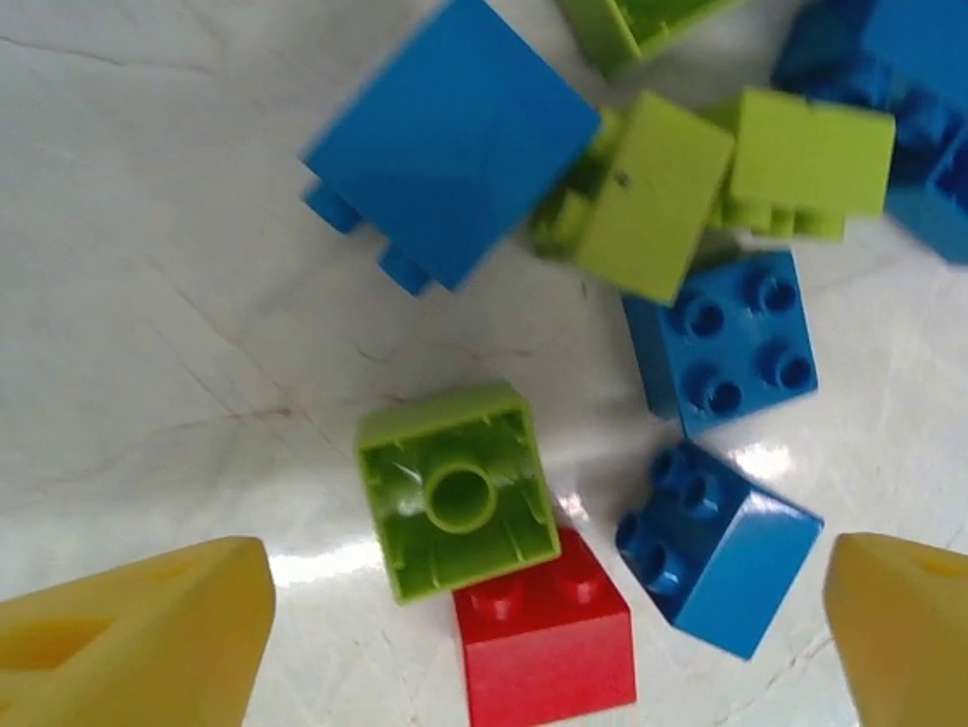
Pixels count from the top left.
<question>Laying a cloth over one half of the frame, right or left, which half leaves the blue brick at 727,354 uncovered?</question>
<answer>left</answer>
<question>A lid slides in horizontally and hides the lime brick at 811,161 only after hiding the blue lego at 451,147. From which side of the image does it enter: left or right?</question>
<answer>left</answer>
<question>In a swap of the blue lego at 451,147 and the lime brick at 811,161, is the lime brick at 811,161's trip across the image toward the right or left?</question>
<answer>left</answer>
<question>If y coordinates were measured upward from the bottom edge of the photo, which of the blue brick at 727,354 or the lime brick at 811,161 would have the smaller y?</question>
<answer>the blue brick</answer>
<question>Measuring distance in pixels from the image's bottom edge, which of the blue brick at 727,354 or the blue lego at 451,147 is farther?</question>
<answer>the blue lego</answer>
